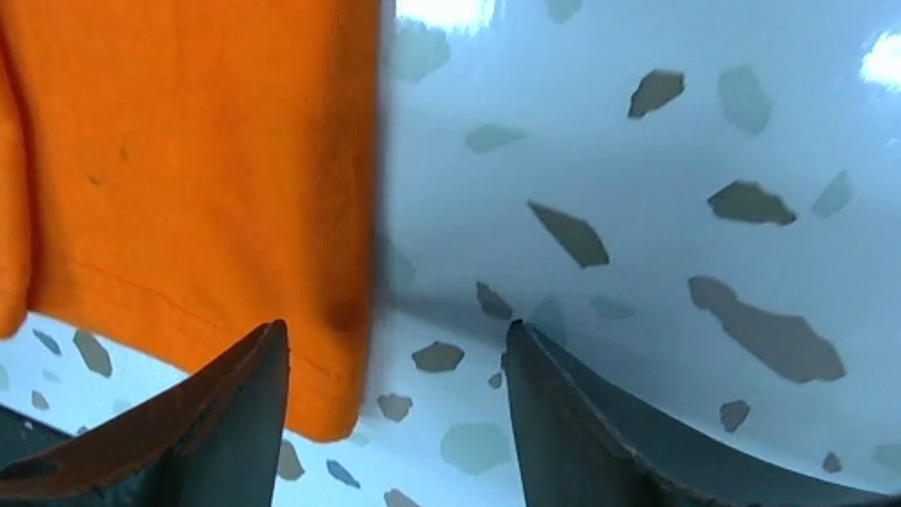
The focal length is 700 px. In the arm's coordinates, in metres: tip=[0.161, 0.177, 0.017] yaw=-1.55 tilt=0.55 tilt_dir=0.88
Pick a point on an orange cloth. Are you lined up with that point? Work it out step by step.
Orange cloth: pixel (97, 25)
Spot straight below the gripper: (418, 308)
Error right in the picture ≈ -0.072 m
Error up in the picture ≈ 0.057 m
Picture right, in the arm's axes = (cos(yaw), sin(yaw)) = (cos(-1.55), sin(-1.55)) = (0.021, -1.000)
Picture up, in the arm's axes = (-sin(yaw), cos(yaw)) = (1.000, 0.021)
Move = error right × picture right + error up × picture up = -0.072 × (0.021, -1.000) + 0.057 × (1.000, 0.021) = (0.055, 0.073) m
New position = tip + move = (0.161, 0.177) + (0.055, 0.073) = (0.216, 0.250) m
Distance to move = √(0.055² + 0.073²) = 0.091 m
Lined up (within 0.02 m)? 0.091 ≥ 0.02, so no
